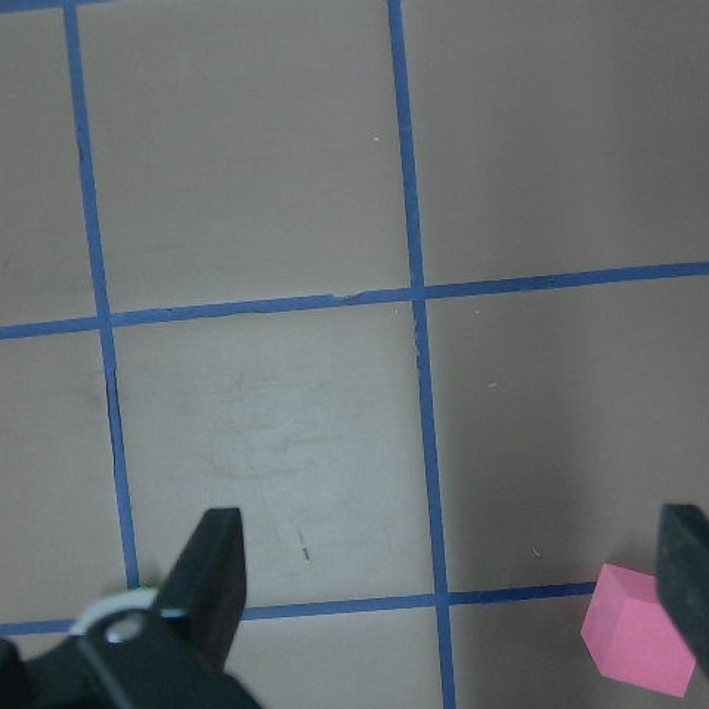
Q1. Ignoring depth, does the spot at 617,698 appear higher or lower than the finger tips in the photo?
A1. Lower

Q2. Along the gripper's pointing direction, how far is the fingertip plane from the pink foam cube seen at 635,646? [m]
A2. 0.278 m

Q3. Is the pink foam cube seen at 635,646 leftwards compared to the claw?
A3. No

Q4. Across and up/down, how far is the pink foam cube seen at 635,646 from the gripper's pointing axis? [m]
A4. Right: 0.144 m; down: 0.224 m

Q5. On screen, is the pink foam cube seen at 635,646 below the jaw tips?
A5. Yes

